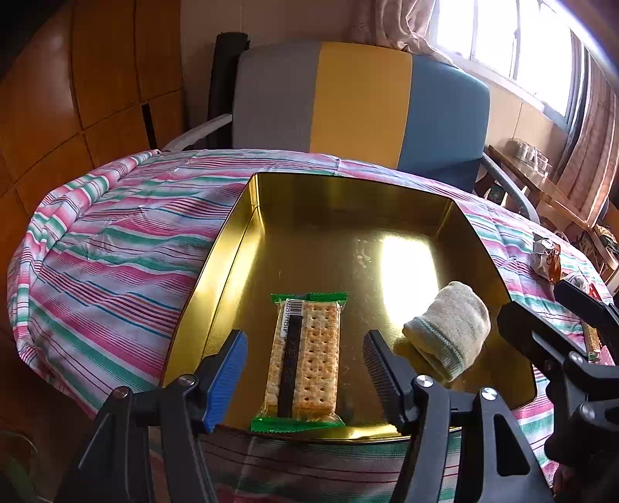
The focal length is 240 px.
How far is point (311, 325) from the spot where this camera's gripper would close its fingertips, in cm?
4.2

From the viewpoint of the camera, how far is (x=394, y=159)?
2.748 feet

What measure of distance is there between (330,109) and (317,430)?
988 mm

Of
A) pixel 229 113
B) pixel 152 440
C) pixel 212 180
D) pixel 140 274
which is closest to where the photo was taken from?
pixel 152 440

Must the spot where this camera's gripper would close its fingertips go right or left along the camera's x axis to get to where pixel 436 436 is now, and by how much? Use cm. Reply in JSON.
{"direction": "right", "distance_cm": 3.7}

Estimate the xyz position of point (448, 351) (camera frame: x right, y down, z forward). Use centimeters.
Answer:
(10.3, 5.8, 14.1)

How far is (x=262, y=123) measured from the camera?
0.877 meters

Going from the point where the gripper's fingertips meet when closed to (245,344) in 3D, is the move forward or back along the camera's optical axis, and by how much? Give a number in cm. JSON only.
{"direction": "back", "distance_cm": 1.9}

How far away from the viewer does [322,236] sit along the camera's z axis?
0.908 feet

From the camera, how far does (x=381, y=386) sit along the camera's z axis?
0.084 meters

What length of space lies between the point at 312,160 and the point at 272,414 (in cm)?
42.4

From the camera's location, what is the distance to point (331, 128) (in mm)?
827

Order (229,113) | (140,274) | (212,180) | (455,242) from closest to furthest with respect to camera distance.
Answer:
(140,274), (455,242), (212,180), (229,113)

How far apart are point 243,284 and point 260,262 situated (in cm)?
3.3

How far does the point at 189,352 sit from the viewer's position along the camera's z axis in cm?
14.9

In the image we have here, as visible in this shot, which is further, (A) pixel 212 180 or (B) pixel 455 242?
(A) pixel 212 180

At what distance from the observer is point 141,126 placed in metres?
0.825

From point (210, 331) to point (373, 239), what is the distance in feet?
0.675

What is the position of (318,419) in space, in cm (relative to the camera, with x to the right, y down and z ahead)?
(0.9, 9.7, 13.3)

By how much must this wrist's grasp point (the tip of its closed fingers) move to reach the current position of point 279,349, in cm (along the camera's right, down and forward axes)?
(-1.7, 2.1, 3.0)

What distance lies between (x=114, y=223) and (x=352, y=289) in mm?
367

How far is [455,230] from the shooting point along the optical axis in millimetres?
260

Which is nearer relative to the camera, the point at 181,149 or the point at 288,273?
the point at 288,273

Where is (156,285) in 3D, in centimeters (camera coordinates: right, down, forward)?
(-16.0, 1.6, 22.1)

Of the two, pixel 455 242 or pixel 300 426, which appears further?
pixel 455 242

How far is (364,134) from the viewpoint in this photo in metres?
0.810

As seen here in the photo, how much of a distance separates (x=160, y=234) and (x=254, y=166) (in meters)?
0.222
